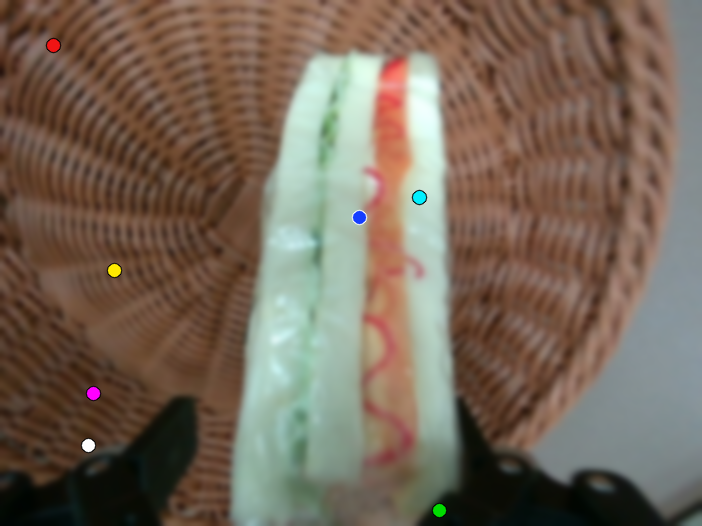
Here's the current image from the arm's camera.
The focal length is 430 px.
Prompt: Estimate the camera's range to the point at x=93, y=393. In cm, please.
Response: 20.1 cm

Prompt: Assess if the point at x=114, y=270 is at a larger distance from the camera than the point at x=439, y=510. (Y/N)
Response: Y

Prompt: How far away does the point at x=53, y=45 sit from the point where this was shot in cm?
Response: 16.1 cm

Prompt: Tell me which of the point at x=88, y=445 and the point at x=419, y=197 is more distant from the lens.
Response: the point at x=88, y=445

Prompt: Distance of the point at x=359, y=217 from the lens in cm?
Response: 11.8 cm

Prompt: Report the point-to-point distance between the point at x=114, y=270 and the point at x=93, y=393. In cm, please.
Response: 6.2 cm

